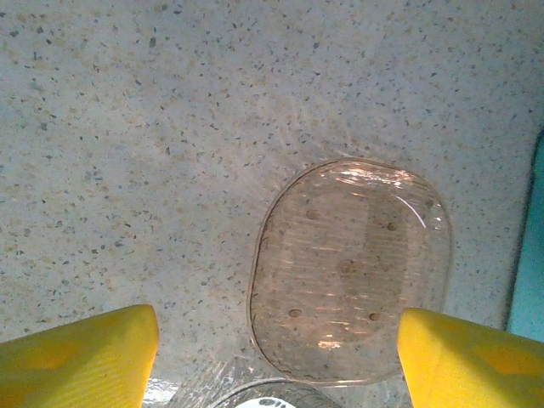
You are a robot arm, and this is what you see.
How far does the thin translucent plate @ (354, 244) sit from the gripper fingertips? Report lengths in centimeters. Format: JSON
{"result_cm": 14.4}
